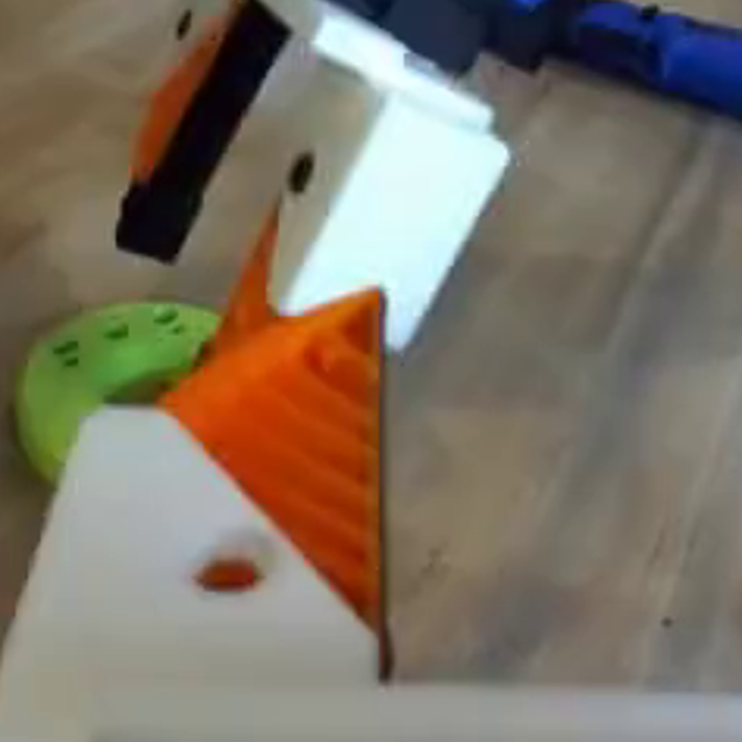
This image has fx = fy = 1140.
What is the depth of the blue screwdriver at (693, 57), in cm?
62.8
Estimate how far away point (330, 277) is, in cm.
27.2
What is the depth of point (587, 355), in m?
0.460
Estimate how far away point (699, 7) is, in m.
0.787
